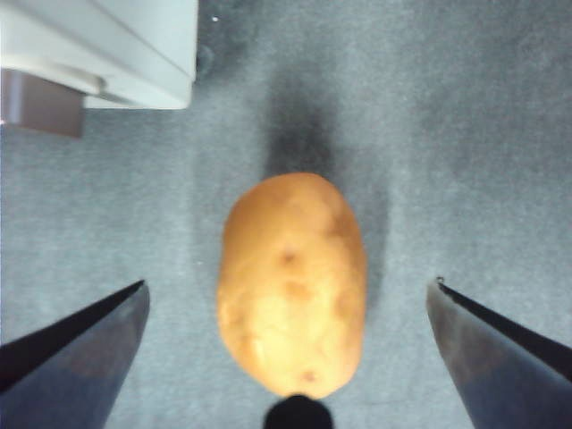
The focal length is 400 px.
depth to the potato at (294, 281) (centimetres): 14.8
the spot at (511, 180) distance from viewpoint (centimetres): 18.8
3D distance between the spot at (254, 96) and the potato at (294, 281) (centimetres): 10.3
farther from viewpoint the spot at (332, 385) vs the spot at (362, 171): spot at (362, 171)
